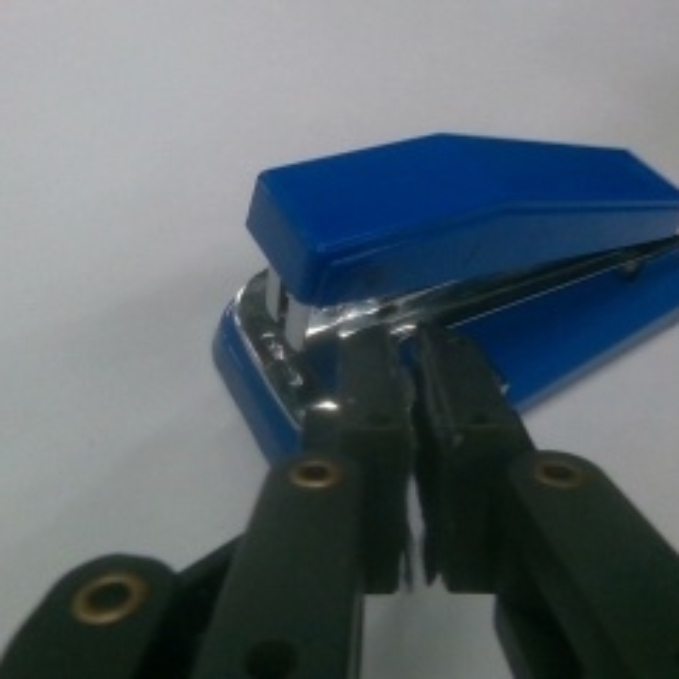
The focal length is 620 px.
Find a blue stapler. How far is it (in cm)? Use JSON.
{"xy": [502, 239], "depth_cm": 10.0}
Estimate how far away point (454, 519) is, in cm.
7.5
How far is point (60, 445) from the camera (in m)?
0.130
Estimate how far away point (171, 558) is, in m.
0.118
